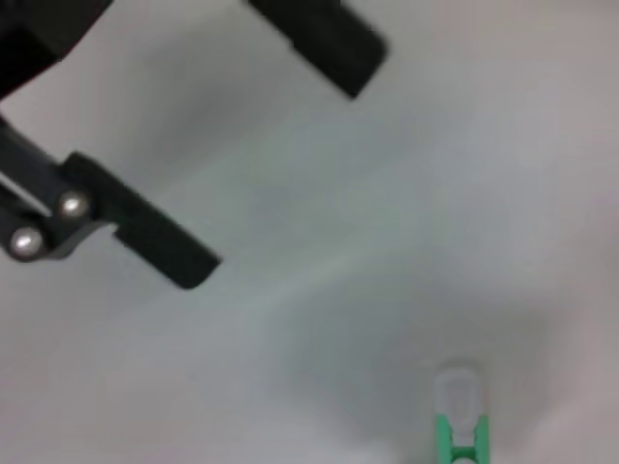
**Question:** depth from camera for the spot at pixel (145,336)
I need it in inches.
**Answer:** 8.4 in

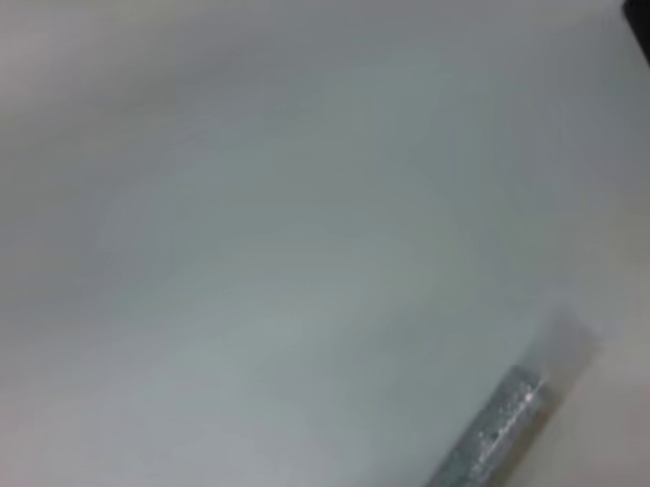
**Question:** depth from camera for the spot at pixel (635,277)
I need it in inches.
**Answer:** 8.7 in

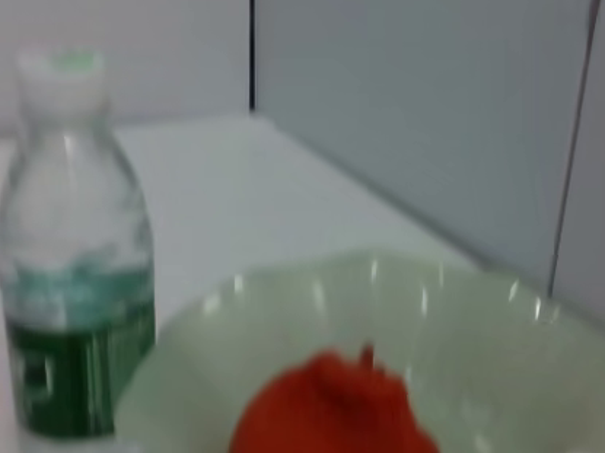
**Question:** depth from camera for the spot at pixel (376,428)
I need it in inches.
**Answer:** 13.4 in

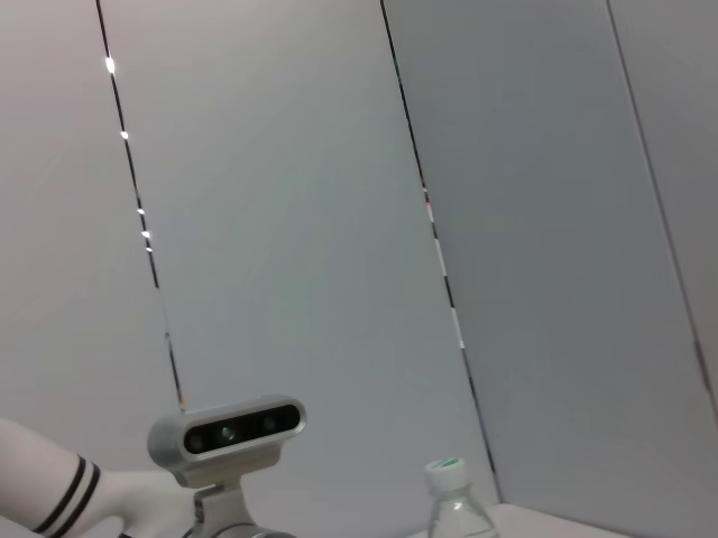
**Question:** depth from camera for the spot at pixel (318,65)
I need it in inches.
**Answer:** 39.4 in

